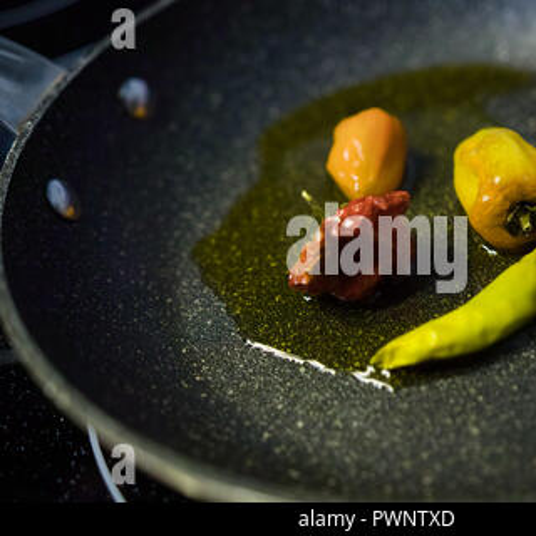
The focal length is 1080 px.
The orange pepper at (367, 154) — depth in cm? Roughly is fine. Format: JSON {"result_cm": 38}
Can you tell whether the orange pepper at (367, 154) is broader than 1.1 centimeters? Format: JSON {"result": true}
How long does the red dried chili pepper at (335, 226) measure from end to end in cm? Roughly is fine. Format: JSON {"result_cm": 4}
